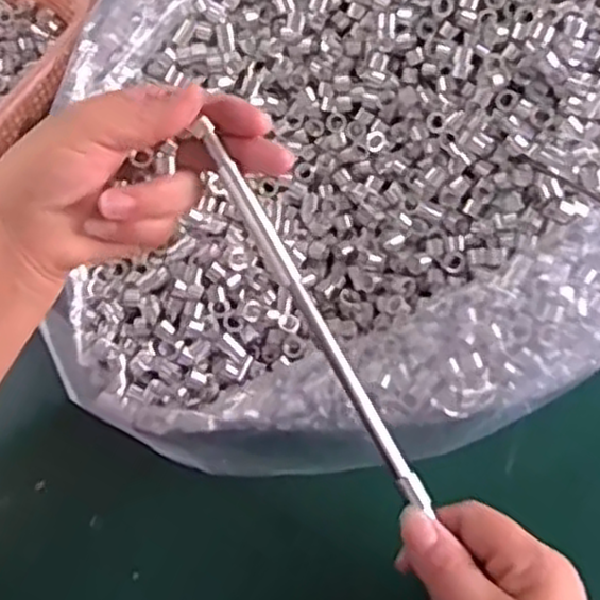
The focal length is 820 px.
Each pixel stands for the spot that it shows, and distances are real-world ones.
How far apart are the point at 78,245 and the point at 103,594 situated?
0.191 m

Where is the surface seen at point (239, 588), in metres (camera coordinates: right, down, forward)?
(-0.032, 0.149, 0.442)

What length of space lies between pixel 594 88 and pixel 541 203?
0.223 feet

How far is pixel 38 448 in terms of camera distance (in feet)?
1.534

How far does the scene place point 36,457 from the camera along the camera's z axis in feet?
1.532

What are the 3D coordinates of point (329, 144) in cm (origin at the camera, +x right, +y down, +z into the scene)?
(1.8, -9.3, 48.3)

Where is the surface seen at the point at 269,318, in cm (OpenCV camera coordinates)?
(-1.8, 0.9, 47.0)

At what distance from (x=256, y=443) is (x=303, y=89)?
0.671 ft

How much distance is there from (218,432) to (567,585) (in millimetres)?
181

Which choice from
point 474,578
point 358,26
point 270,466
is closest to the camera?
point 474,578

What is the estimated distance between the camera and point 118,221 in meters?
0.382

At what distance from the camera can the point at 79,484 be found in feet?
1.529

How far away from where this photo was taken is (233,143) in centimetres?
39.8

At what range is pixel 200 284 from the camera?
465 millimetres

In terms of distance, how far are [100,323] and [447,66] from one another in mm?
246

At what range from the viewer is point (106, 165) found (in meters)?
0.381

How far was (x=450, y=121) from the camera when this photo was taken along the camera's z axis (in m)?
0.455

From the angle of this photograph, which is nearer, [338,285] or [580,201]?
[580,201]

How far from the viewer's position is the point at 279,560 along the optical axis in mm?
447

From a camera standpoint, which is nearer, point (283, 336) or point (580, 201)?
point (580, 201)

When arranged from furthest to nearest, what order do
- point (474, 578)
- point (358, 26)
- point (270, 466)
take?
point (358, 26), point (270, 466), point (474, 578)

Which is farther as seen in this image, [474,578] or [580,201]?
[580,201]

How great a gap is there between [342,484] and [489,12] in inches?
10.62
